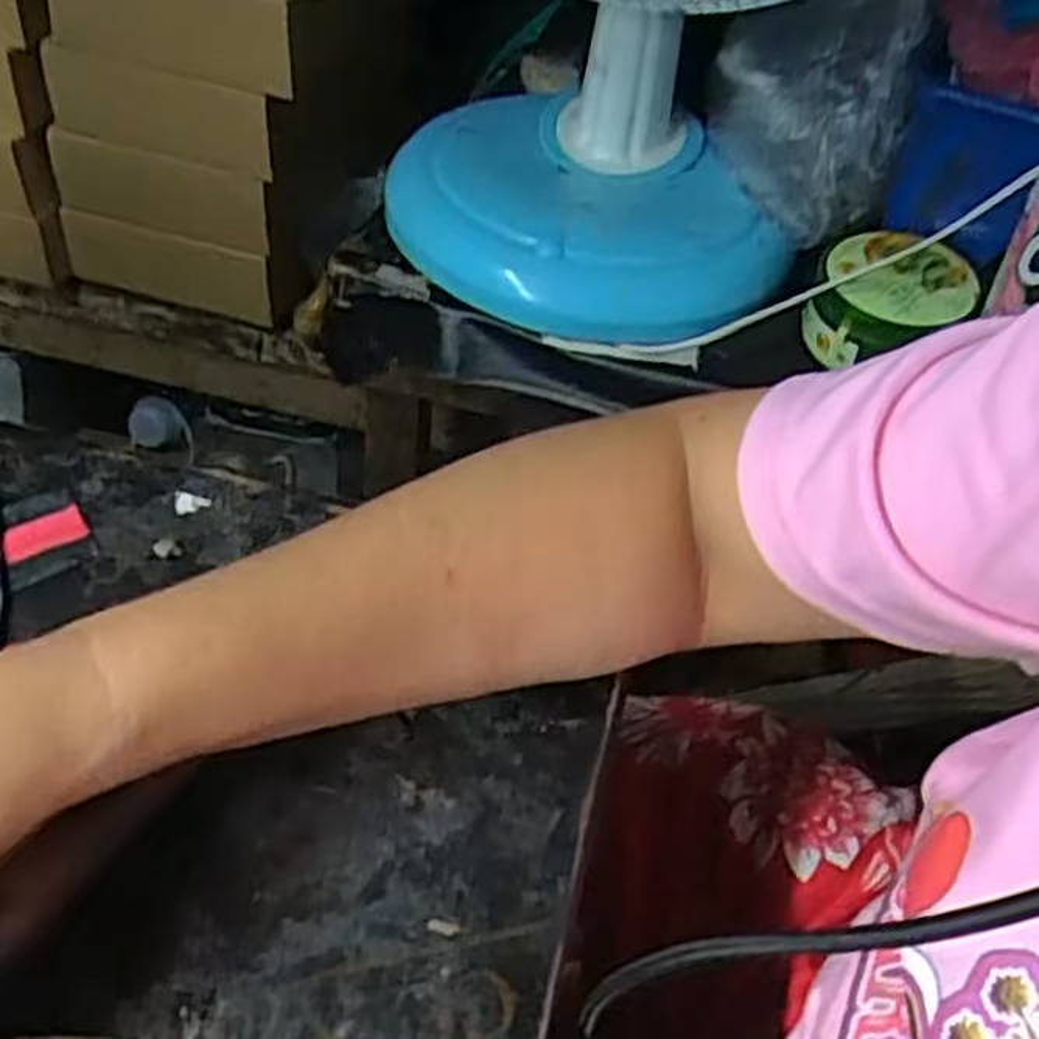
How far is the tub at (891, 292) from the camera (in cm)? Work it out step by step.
Opposite edges: (801, 341), (974, 269)
Physical size ~ 12.2 cm
Size in pixels = sqrt((974 - 801)**2 + (341 - 269)**2) = 187 px
Focal length ~ 1060 px
Distance = focal length * physical size / size in pixels = 1060 * 12.2 / 187 = 69.2 cm
